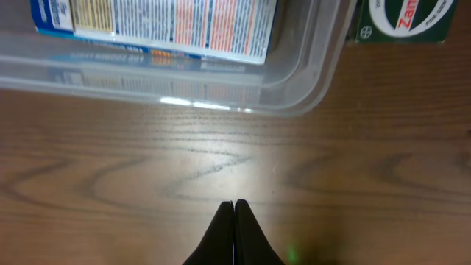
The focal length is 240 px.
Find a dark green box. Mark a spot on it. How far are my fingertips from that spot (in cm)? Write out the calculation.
Where the fingertips would meet: at (232, 219), depth: about 9.5 cm
Dark green box: at (396, 20), depth: about 16.7 cm
Ahead = object depth - fingertip depth = 16.7 - 9.5 = 7.2 cm
Right of the fingertips: about 11.5 cm
Down from the fingertips: about -11.3 cm
Distance = sqrt(ahead^2 + right^2 + down^2) = sqrt(7.2^2 + 11.5^2 + (-11.3)^2) = 17.7 cm
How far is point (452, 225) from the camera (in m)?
0.283
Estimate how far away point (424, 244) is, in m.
0.298
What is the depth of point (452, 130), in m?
0.230
